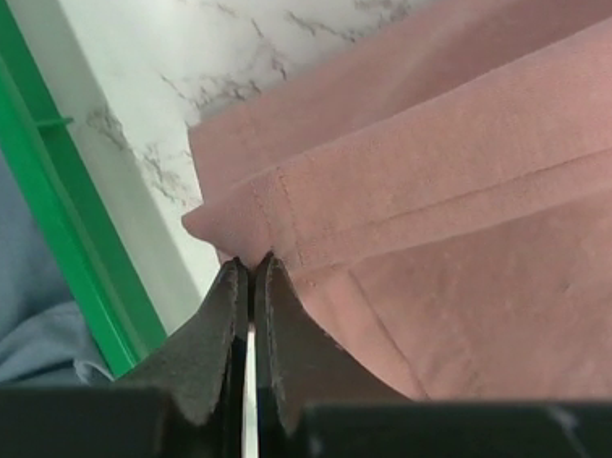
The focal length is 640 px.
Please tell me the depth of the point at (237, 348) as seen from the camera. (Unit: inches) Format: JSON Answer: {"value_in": 3.8}
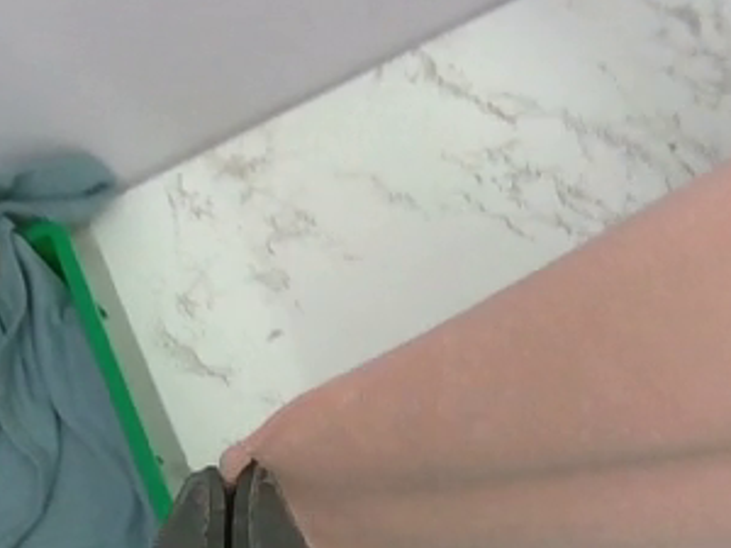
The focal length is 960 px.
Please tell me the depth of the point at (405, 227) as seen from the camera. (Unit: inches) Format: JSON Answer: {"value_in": 26.8}
